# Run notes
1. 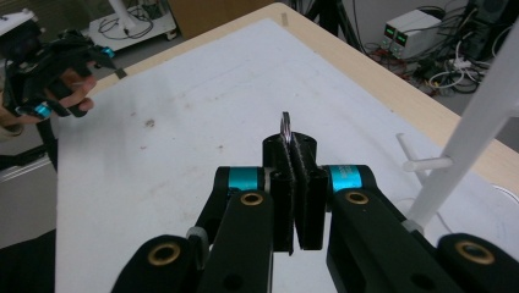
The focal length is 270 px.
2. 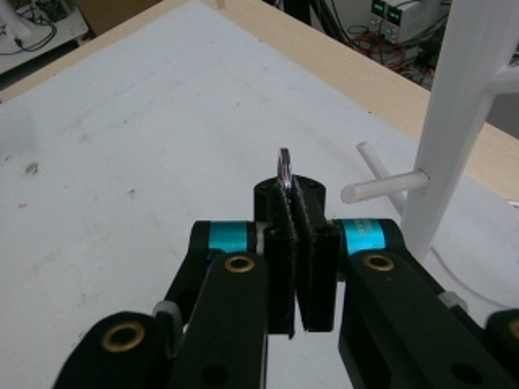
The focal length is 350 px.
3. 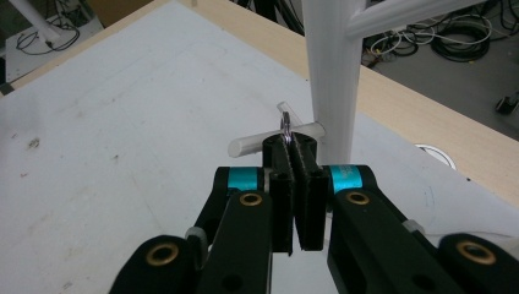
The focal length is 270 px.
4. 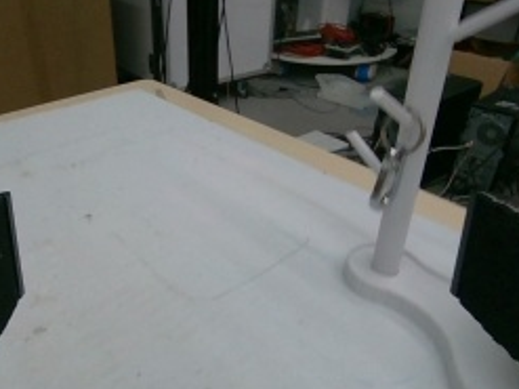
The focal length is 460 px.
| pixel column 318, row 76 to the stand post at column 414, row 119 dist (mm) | 2853 |
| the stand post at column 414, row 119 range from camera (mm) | 303 |
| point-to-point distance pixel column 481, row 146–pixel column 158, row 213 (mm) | 1550 |
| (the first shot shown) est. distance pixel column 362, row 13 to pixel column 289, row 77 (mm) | 1718 |
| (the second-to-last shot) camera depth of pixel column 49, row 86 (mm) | 469 |
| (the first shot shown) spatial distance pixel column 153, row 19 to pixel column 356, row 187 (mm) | 2390 |
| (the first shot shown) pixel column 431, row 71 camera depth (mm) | 1352 |
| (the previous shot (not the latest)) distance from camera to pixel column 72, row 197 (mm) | 316 |
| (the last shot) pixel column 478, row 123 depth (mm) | 1711 |
